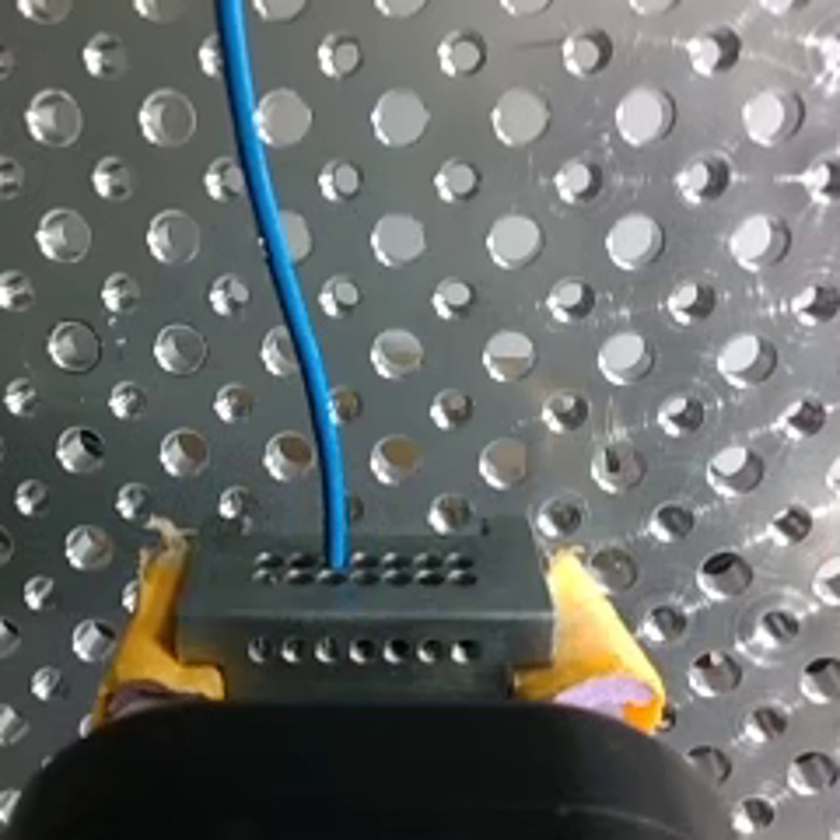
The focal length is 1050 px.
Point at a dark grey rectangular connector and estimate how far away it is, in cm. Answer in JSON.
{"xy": [418, 624], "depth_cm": 12.4}
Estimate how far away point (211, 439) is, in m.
0.20
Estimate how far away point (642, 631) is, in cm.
19.9
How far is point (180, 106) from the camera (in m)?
0.18
